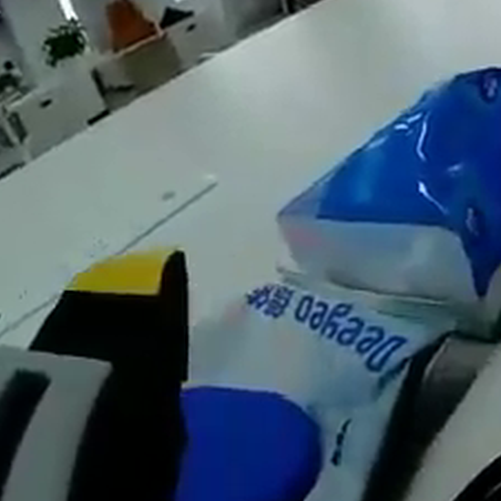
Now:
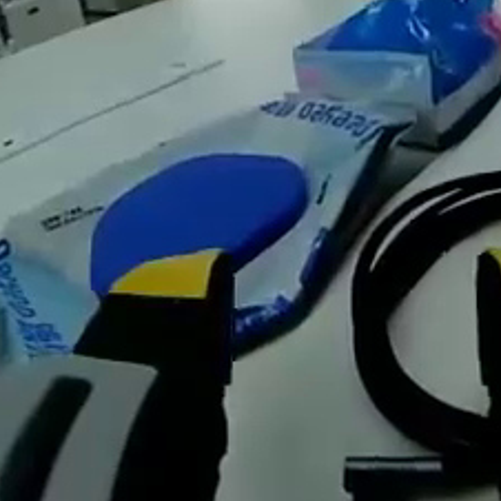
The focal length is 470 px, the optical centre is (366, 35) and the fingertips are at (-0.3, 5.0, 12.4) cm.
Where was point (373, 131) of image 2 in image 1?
[397, 363]
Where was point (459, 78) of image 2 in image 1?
out of view
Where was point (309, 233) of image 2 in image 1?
out of view
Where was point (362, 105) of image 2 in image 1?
[378, 302]
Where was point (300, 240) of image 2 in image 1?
out of view
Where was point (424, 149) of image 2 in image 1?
[474, 341]
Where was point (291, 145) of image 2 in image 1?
[289, 369]
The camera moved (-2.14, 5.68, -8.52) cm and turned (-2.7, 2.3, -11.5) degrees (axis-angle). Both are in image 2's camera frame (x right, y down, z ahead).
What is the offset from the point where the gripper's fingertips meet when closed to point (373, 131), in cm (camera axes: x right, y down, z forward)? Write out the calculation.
Same point in image 1: (397, 363)
Lens distortion: too large to triangulate
Depth: about 22.2 cm
Right of the camera = (x - centre x) * depth / focal length = (373 - 366) * 22.2 / 470 = 0.3 cm
Down from the camera = (y - centre y) * depth / focal length = (131 - 35) * 22.2 / 470 = 4.5 cm
From the fingertips = (right, down, depth) - fingertips = (0.3, 4.5, 22.2) - (-0.3, 5.0, 12.4) = (0.6, -0.5, 9.8) cm
Between the fingers? no
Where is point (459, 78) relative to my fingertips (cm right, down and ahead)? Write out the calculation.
Same point in image 1: out of view, so can't triangulate
Depth: about 26.3 cm
Right of the camera = (x - centre x) * depth / focal length = (459 - 366) * 26.3 / 470 = 5.2 cm
Down from the camera = (y - centre y) * depth / focal length = (78 - 35) * 26.3 / 470 = 2.4 cm
From the fingertips = (right, down, depth) - fingertips = (5.2, 2.4, 26.3) - (-0.3, 5.0, 12.4) = (5.5, -2.6, 13.9) cm
Between the fingers? no
